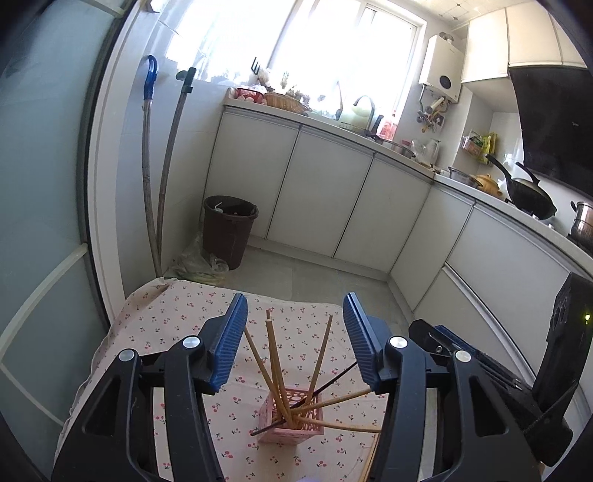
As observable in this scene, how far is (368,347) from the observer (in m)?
0.08

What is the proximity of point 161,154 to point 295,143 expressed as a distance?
64.9 cm

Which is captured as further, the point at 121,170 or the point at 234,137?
the point at 234,137

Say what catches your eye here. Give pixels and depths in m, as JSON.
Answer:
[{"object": "cherry-print cloth", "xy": [174, 315], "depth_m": 0.430}]

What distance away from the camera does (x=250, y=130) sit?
101.4cm

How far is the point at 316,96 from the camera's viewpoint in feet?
4.71

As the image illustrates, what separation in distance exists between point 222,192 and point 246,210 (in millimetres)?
180

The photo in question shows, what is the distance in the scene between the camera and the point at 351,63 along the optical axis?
1.35m

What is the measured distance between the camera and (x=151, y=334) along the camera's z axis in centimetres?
36.3

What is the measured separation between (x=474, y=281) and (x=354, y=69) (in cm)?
167.4

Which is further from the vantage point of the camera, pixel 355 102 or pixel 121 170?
pixel 355 102

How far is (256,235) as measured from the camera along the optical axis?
1.26m

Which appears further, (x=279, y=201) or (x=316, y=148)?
(x=279, y=201)

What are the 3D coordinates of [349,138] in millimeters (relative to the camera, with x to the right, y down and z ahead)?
(262, -512, 1024)

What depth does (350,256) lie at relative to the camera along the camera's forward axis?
4.348 feet

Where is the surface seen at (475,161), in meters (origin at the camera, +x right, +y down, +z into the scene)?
(1.315, -0.591, 1.215)

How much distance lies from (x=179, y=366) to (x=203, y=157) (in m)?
1.09

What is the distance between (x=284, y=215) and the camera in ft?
3.97
